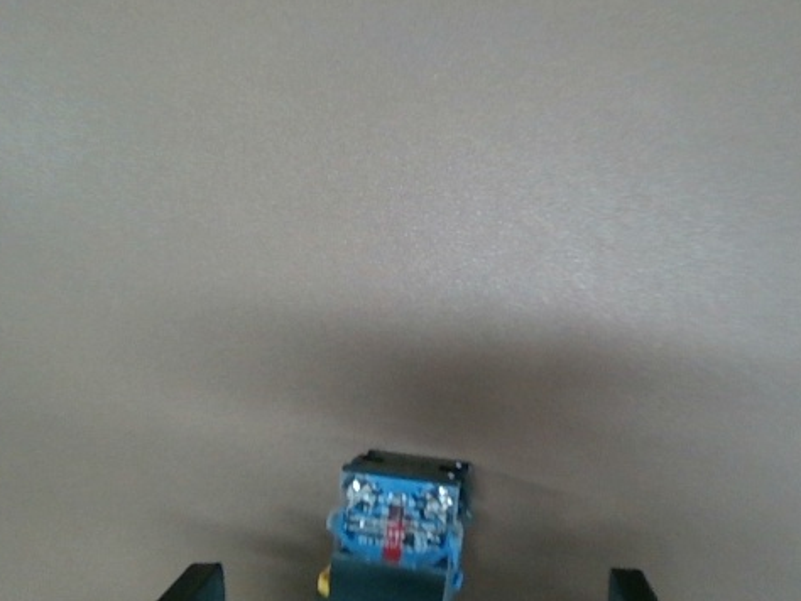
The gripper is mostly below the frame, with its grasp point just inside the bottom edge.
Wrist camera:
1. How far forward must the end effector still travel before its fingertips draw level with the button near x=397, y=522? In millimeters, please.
11 mm
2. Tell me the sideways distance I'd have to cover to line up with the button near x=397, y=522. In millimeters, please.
left: 7 mm
